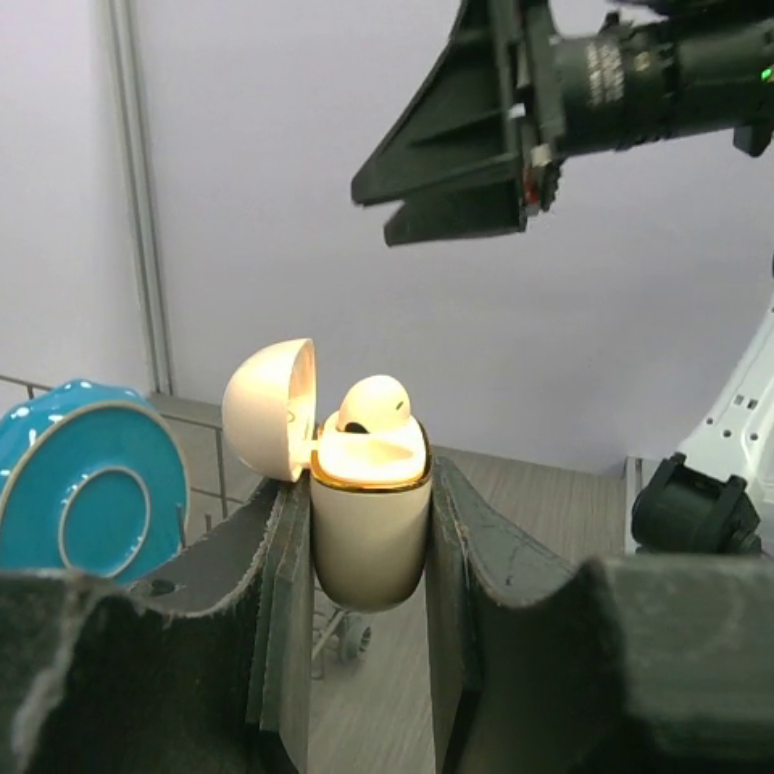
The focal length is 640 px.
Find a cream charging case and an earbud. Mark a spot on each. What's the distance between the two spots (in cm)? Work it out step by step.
Cream charging case: pixel (371, 515), depth ~ 10.8 cm
Earbud: pixel (374, 407), depth ~ 12.6 cm
Gap across the image ~ 1.8 cm
Depth gap = 12.6 - 10.8 = 1.8 cm
Distance = sqrt(gap across the image**2 + depth gap**2) = sqrt(1.8**2 + 1.8**2) = 2.5 cm
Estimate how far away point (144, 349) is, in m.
1.002
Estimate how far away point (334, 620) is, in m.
0.450
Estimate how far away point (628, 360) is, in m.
0.774
